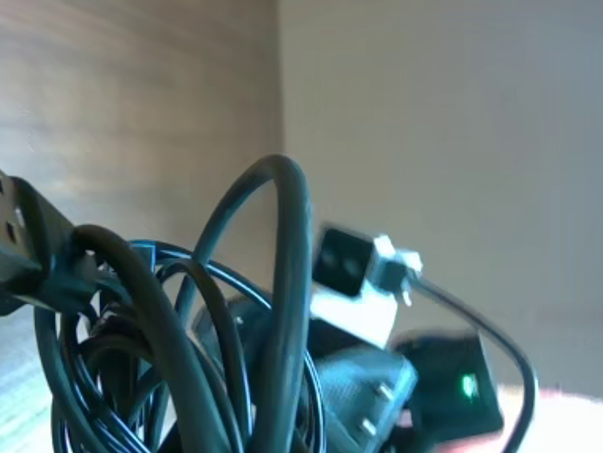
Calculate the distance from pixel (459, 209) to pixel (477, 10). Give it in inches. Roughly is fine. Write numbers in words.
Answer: twelve inches
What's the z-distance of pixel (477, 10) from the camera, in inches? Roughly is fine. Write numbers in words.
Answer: thirty-two inches
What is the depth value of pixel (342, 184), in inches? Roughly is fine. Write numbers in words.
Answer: thirty-five inches
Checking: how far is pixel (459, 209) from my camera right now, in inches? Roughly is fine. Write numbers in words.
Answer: thirty-four inches
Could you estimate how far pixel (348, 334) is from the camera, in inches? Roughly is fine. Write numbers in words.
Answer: twelve inches
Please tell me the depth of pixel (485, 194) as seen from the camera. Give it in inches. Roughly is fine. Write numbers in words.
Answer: thirty-three inches
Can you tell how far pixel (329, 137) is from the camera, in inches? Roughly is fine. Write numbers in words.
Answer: thirty-five inches
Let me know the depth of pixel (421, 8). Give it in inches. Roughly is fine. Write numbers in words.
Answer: thirty-two inches
